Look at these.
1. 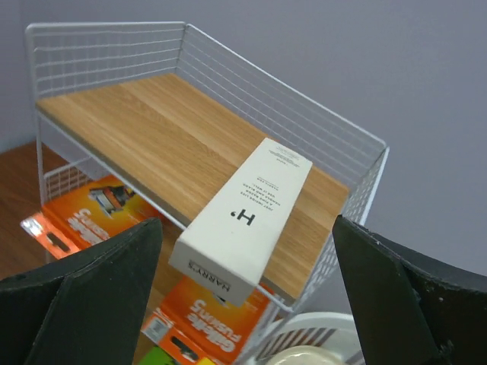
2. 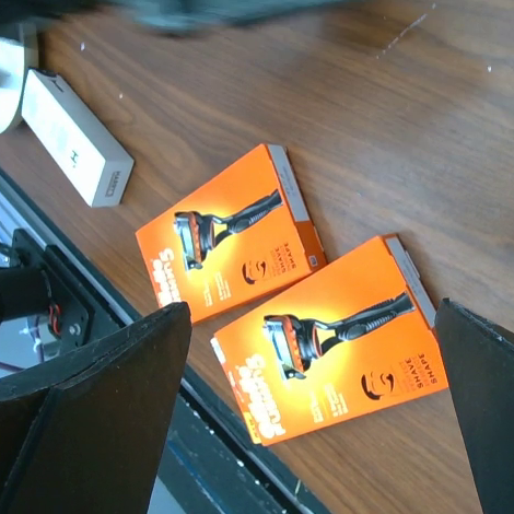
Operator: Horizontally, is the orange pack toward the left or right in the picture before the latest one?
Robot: left
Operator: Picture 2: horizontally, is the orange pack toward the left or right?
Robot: right
